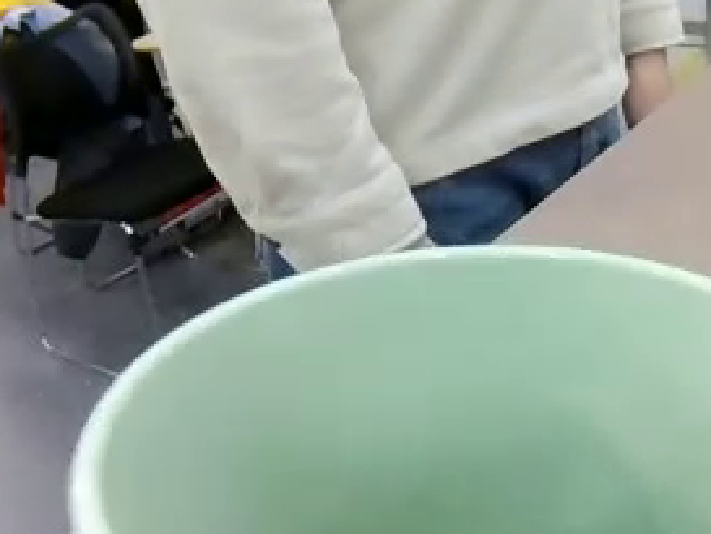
Query: From this vantage point, how far off is the surface at (45, 454)?
A: 128cm B: 60cm C: 187cm D: 88cm
Result: C
Query: Work out how far the surface at (556, 420) is from the camera's viewpoint.
A: 19cm B: 12cm
Result: B
Query: Which of these is closer to the viewer: the surface at (644, 277) or the surface at (511, 144)?
A: the surface at (644, 277) B: the surface at (511, 144)
Result: A
Query: In this photo, does the surface at (222, 280) lie less than 500cm from the point the shot was taken from?
A: Yes B: No
Result: A
Query: Next: the surface at (373, 485) or the surface at (194, 256), which is closer to the camera?
A: the surface at (373, 485) B: the surface at (194, 256)
Result: A
Query: What's the distance between the surface at (222, 280) and the surface at (511, 144)?
A: 88cm B: 184cm C: 385cm D: 803cm
Result: B
